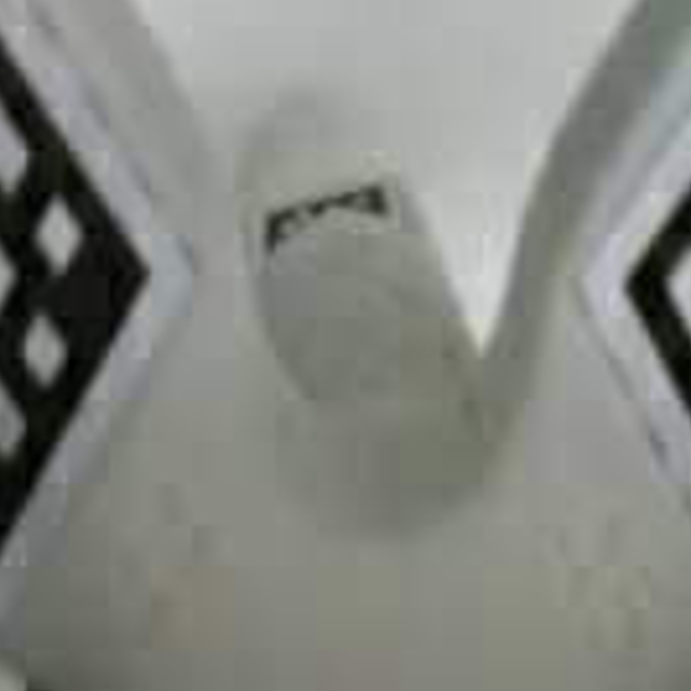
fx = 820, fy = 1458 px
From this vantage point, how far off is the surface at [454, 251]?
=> 7 in
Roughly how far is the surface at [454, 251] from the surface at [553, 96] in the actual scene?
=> 1 in
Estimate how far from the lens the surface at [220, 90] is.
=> 7 in
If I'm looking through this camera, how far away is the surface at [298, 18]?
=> 6 in
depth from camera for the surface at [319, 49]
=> 7 in
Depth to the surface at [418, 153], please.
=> 7 in
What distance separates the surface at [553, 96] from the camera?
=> 7 in
